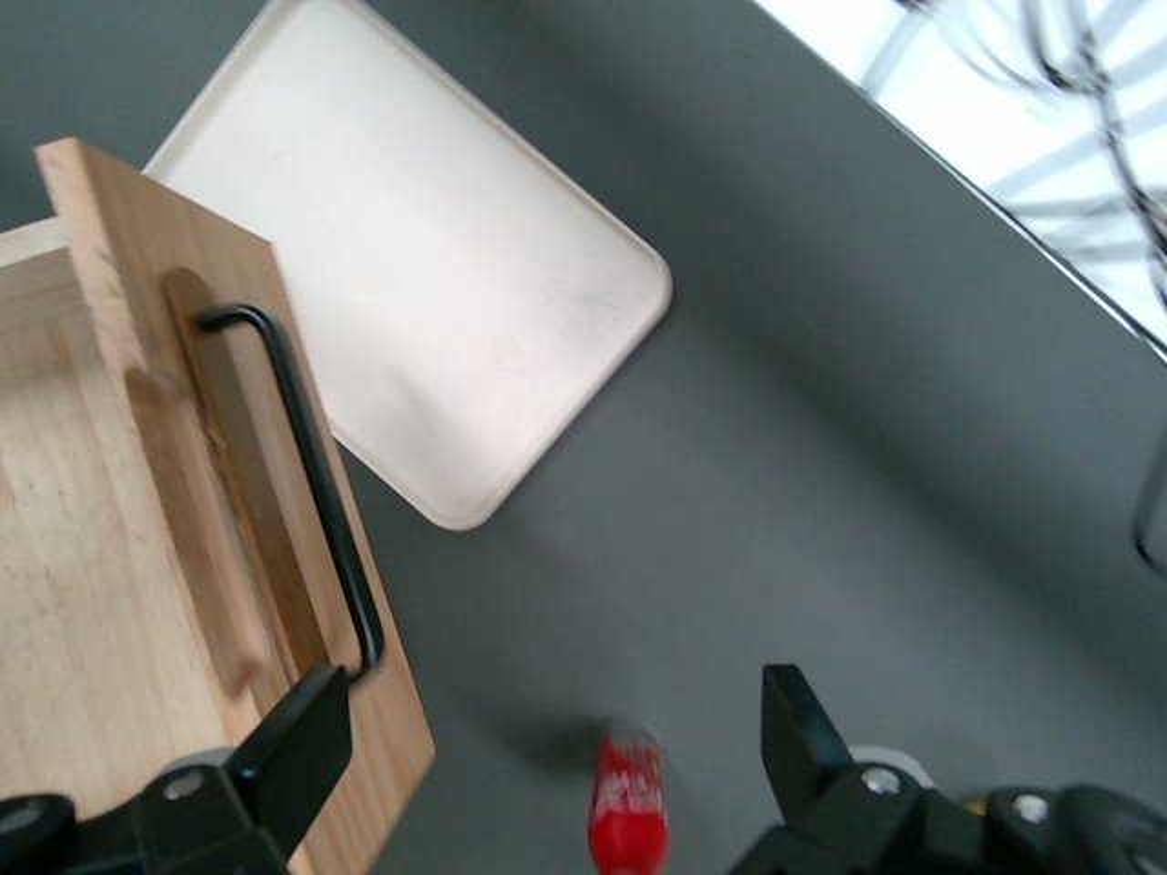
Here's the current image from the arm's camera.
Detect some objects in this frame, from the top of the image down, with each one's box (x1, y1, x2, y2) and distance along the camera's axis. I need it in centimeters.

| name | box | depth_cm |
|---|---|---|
| white tray | [146, 0, 669, 529] | 54.8 |
| wooden drawer box | [0, 140, 432, 873] | 24.1 |
| red bottle | [587, 727, 667, 875] | 43.8 |

